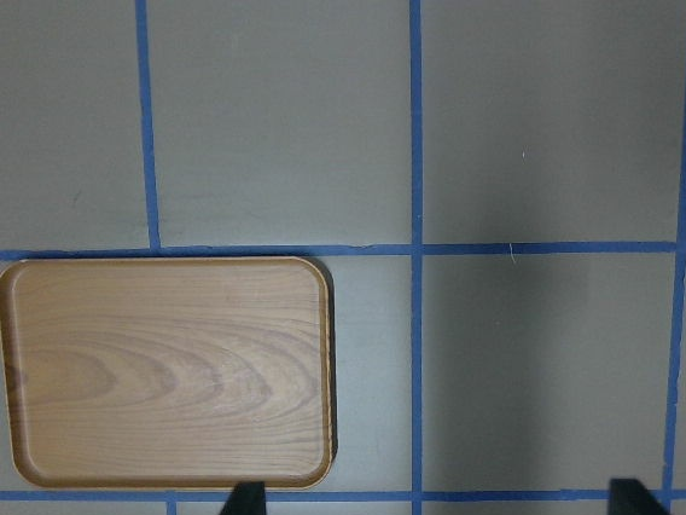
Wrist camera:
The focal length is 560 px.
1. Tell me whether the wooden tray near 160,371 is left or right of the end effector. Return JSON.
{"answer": "left"}
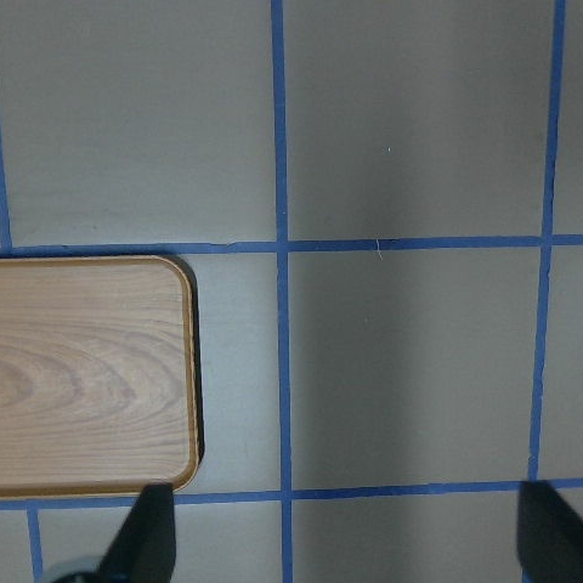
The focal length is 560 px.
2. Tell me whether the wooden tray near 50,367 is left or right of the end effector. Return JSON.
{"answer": "left"}
